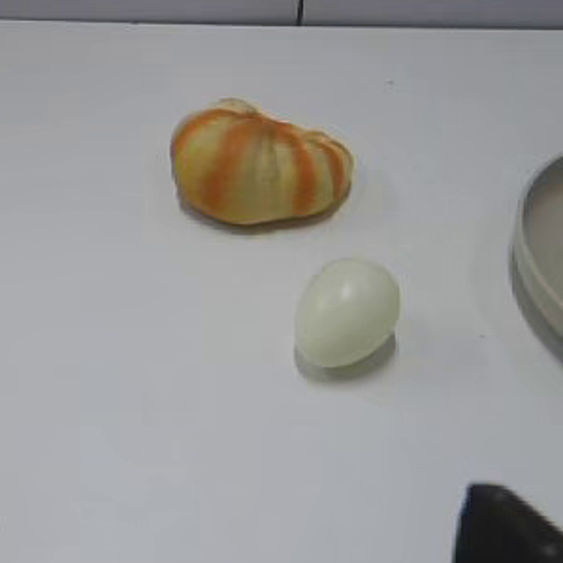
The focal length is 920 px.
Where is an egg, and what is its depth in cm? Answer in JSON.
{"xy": [345, 309], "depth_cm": 43.9}
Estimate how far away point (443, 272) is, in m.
0.511
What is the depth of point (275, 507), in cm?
40.1
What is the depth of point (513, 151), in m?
0.592
